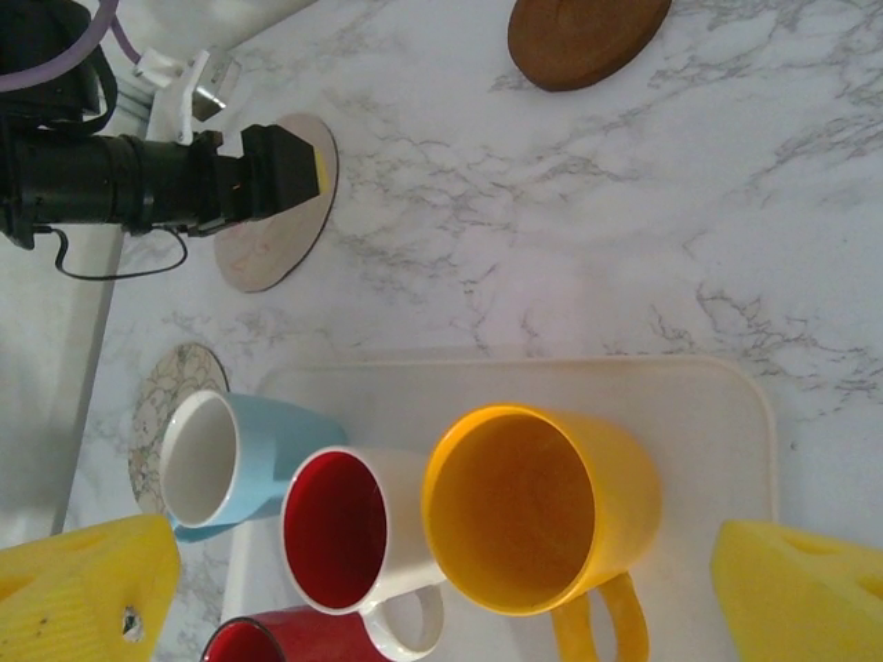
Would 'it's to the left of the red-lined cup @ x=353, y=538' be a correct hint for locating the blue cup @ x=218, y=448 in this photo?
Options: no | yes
yes
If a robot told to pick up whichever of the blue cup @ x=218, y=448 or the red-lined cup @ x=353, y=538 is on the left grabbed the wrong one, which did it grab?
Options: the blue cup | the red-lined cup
the red-lined cup
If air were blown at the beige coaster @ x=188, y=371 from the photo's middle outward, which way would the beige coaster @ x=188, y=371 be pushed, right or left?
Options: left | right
left
